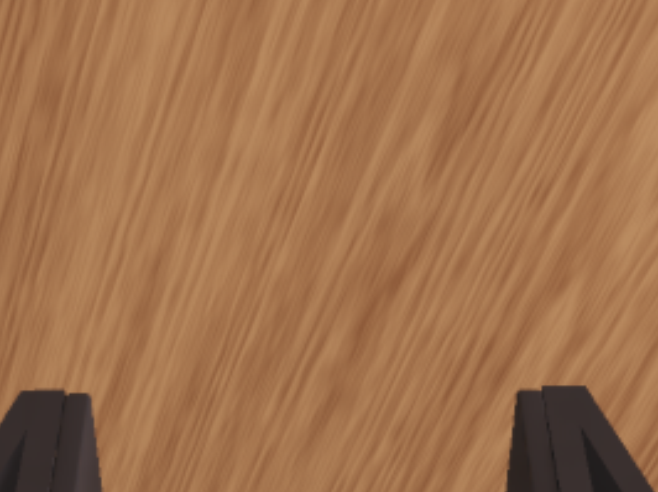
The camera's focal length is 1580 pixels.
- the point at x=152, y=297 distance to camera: 332 mm
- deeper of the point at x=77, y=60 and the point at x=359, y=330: The point at x=359, y=330
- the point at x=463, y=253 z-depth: 331 mm
